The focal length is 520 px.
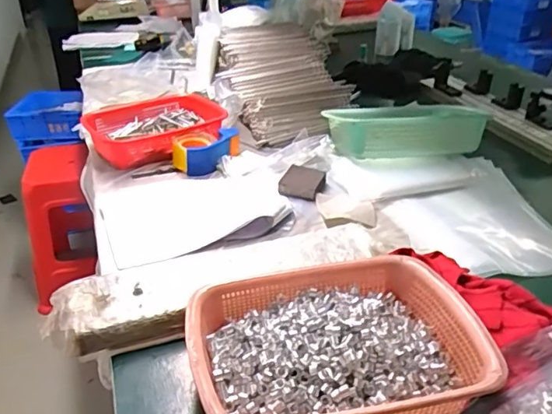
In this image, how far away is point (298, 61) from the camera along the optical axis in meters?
1.31

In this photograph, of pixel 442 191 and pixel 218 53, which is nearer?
pixel 442 191

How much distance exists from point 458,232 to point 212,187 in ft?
1.44

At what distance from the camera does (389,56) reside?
167.1 cm

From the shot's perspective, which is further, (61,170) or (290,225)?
(61,170)

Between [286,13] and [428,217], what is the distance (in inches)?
47.04

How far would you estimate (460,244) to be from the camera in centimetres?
82.1

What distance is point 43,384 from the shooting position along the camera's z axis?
1443 mm

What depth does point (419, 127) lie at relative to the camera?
98.7 cm

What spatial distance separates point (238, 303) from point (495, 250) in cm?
41.5

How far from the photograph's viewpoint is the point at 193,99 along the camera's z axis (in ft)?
3.93

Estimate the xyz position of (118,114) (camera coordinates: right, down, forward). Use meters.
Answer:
(-0.348, -0.203, 1.144)

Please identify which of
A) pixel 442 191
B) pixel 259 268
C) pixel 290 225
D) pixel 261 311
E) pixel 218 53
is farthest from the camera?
pixel 218 53

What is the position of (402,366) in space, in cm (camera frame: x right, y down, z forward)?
(12.9, 16.4, 53.6)

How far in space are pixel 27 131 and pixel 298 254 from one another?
58.22 inches

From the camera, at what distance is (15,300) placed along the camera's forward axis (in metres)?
1.69

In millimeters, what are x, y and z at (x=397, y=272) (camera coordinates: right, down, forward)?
(146, 80, 639)

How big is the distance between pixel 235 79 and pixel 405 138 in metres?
0.47

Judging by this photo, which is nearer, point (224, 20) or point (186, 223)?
point (186, 223)

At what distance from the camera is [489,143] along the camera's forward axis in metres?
1.07

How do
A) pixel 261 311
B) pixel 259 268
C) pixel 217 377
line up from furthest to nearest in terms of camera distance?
pixel 259 268, pixel 261 311, pixel 217 377

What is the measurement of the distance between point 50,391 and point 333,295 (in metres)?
1.17

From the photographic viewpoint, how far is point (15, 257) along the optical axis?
6.212 feet
